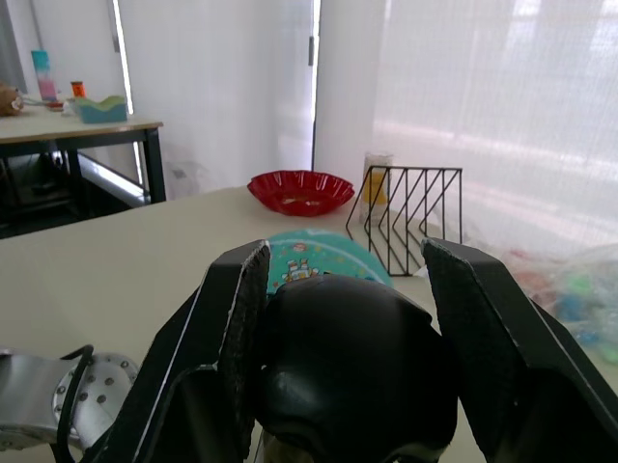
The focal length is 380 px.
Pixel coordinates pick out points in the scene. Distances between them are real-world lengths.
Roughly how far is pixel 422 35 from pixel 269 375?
2.983ft

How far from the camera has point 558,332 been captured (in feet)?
0.202

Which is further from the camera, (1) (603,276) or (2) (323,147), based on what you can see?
(2) (323,147)

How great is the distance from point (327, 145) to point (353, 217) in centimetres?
34.5

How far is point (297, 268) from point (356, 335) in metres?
0.243

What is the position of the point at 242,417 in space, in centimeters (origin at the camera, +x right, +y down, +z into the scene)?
(-1.2, 3.4, 6.8)

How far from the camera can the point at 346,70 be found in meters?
0.983

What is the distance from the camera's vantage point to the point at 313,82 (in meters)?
1.081

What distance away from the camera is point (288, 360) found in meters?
0.070

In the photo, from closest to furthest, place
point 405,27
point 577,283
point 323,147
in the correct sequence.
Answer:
point 577,283
point 405,27
point 323,147

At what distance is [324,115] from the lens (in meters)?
1.067

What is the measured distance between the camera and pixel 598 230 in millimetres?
668

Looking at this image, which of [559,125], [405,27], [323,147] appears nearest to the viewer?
[559,125]

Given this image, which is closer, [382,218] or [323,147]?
[382,218]

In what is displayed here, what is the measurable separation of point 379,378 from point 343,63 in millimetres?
1030

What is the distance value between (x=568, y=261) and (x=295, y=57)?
0.876 m

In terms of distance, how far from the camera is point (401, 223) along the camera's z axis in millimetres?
791

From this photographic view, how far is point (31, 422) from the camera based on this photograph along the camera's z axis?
0.835 ft

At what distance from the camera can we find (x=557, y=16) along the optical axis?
0.639m

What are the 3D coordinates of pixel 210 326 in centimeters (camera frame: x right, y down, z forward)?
(-1.6, 1.6, 6.3)

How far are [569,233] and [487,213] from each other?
0.154m

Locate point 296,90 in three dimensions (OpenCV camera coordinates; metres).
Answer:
(-0.036, -0.417, 1.131)
